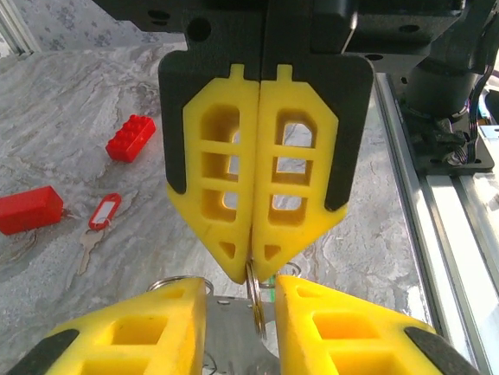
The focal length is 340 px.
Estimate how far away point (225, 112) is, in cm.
9.1
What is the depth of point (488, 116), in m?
0.387
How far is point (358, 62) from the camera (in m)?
0.076
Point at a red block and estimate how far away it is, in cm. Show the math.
Location: (32, 210)
Opposite edges: (21, 193), (30, 228)
Size in pixels = √((30 − 21)² + (228 − 193)²) = 36 px
Actual size ≈ 3.8 cm
Distance from the camera = focal length × actual size ÷ size in pixels = 340 × 3.8 ÷ 36 = 35.9 cm
